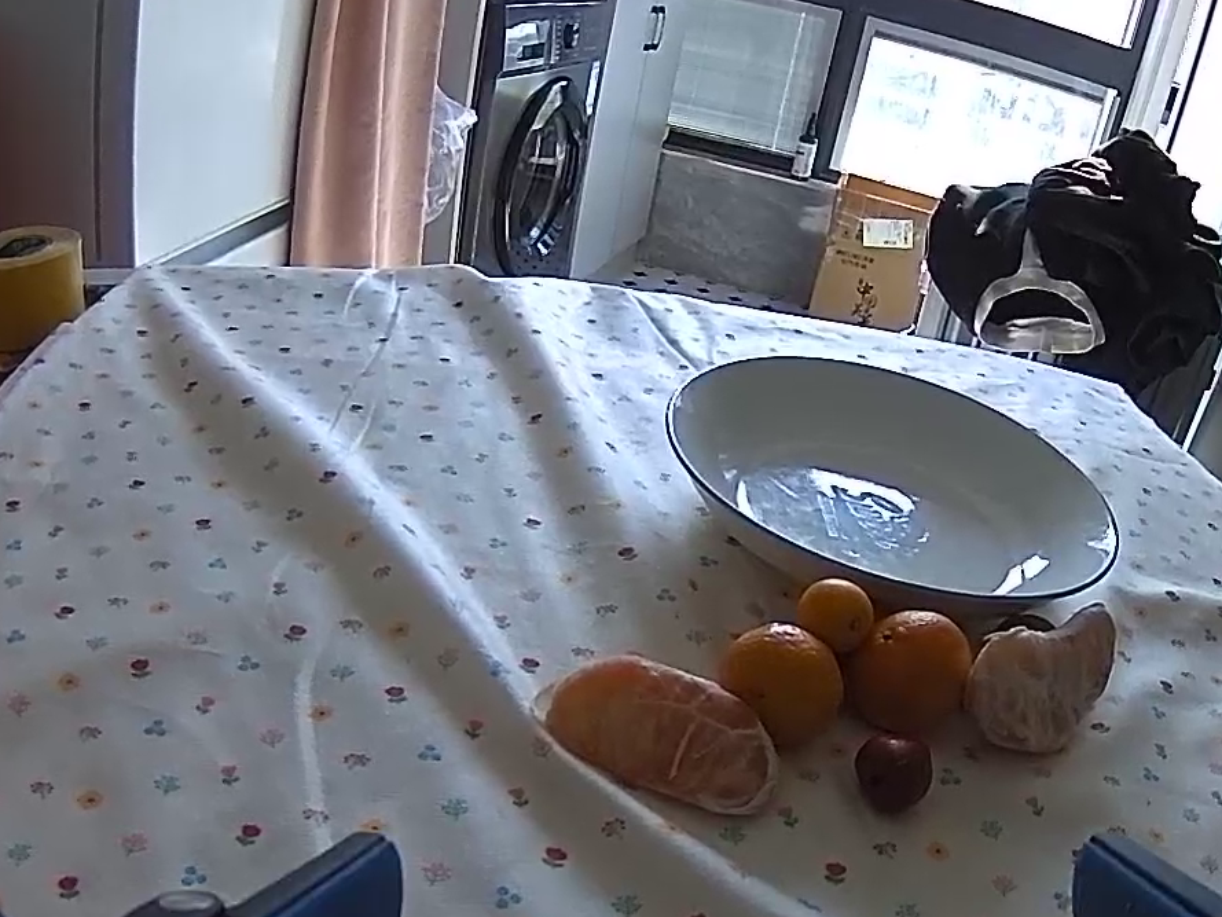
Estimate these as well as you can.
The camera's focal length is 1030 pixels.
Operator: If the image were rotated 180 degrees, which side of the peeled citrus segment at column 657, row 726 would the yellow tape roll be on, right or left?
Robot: right
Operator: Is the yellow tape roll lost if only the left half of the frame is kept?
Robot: no
